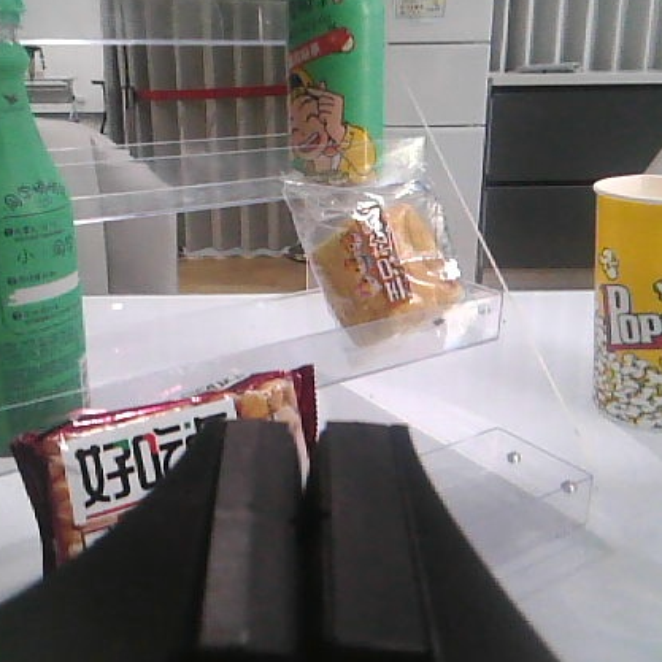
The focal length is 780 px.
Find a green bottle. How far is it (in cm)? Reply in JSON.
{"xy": [334, 57], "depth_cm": 48.5}
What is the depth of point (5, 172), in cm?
33.0
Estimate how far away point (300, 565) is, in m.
0.084
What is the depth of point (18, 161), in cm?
33.4
